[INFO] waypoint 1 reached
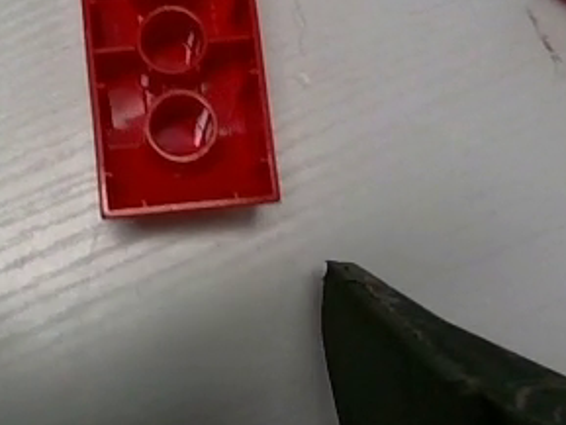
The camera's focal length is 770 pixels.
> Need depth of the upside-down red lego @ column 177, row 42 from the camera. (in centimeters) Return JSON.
{"result_cm": 14.4}
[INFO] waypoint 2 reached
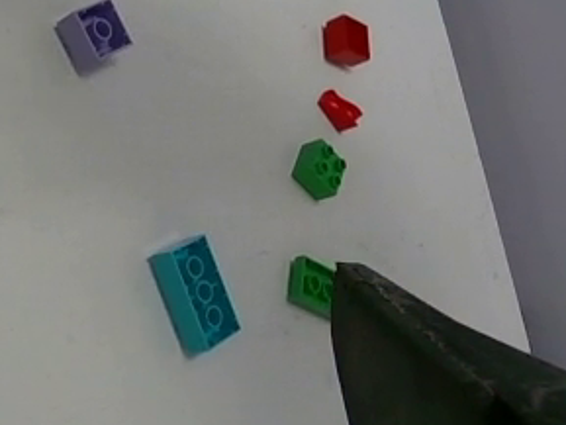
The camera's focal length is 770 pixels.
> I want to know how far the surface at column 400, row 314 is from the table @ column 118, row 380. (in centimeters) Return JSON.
{"result_cm": 34.0}
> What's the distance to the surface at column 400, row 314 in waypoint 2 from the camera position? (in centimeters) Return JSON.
{"result_cm": 11.6}
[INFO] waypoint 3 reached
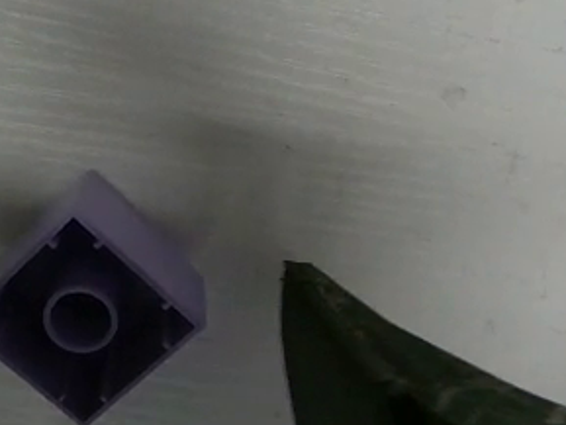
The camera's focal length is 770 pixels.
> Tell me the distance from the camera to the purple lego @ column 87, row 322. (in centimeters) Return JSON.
{"result_cm": 13.6}
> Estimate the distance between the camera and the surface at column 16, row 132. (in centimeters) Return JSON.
{"result_cm": 14.0}
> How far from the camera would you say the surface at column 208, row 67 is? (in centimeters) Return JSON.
{"result_cm": 14.0}
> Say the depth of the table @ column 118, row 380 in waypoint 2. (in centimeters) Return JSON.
{"result_cm": 42.8}
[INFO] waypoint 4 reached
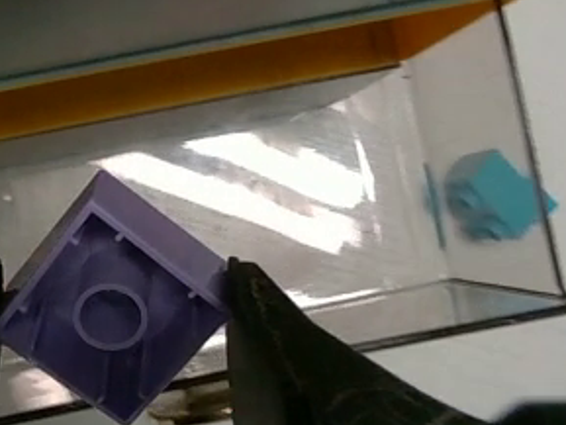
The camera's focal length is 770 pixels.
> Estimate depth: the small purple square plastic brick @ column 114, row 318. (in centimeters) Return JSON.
{"result_cm": 13.3}
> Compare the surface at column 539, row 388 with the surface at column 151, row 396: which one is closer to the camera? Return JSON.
{"result": "surface at column 151, row 396"}
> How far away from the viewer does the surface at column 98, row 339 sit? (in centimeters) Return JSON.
{"result_cm": 13.0}
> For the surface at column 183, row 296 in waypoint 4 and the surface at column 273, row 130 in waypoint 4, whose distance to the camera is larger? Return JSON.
{"result": "surface at column 273, row 130 in waypoint 4"}
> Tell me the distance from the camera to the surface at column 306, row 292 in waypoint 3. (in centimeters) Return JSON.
{"result_cm": 12.7}
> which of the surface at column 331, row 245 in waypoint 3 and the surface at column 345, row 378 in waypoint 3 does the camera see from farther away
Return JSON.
{"result": "surface at column 331, row 245 in waypoint 3"}
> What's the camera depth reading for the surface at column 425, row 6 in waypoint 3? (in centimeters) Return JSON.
{"result_cm": 14.1}
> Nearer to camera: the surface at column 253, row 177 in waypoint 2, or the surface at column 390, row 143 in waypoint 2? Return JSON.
{"result": "surface at column 253, row 177 in waypoint 2"}
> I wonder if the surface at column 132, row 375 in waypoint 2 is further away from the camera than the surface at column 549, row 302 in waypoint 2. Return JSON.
{"result": false}
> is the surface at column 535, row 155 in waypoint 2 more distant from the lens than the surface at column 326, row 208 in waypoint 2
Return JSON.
{"result": true}
